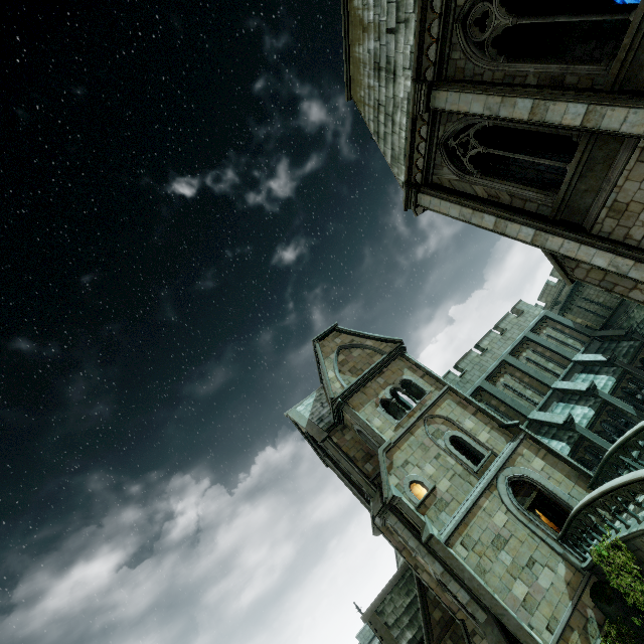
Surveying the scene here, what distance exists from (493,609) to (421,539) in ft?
13.1

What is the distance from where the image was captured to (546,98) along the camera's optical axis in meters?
8.35

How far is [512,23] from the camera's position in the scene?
8609mm

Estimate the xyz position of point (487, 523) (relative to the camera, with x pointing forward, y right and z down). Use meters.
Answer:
(14.80, 7.61, 9.28)

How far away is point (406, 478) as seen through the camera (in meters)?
16.7

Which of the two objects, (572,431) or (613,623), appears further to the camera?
(572,431)

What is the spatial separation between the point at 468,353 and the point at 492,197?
15.7m

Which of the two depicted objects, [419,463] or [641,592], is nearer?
[641,592]

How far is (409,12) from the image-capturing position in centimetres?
1020

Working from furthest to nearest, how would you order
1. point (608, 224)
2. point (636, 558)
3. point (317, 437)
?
point (317, 437)
point (636, 558)
point (608, 224)

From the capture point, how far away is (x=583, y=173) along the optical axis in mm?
9102

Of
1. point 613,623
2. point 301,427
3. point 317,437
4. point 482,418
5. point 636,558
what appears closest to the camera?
point 636,558

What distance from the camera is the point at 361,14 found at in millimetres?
13086

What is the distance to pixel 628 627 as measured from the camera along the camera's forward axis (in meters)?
11.5

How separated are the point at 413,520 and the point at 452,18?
19345 millimetres

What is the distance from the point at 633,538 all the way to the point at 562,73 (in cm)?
1416

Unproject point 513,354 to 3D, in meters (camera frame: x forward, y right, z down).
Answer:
(24.16, 14.38, 2.45)

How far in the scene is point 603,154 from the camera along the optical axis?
8.57m

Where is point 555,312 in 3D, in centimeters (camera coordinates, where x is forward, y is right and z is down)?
(3078, 2236, -91)

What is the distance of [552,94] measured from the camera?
27.2 ft

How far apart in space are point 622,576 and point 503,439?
6512 millimetres

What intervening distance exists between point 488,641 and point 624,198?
1780cm

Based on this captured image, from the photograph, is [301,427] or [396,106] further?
[301,427]
